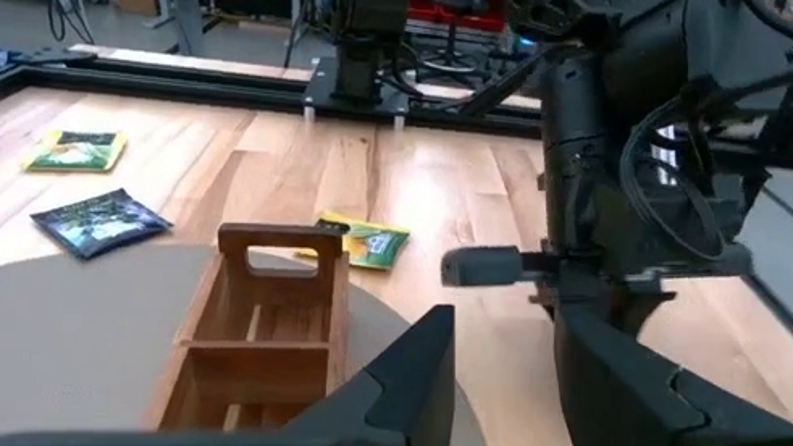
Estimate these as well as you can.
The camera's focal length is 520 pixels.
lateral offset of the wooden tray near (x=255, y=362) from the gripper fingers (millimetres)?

Left by 108 mm.

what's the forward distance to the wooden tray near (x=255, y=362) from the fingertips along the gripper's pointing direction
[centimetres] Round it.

12 cm.

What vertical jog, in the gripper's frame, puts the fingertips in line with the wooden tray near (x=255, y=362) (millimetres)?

Down by 84 mm.

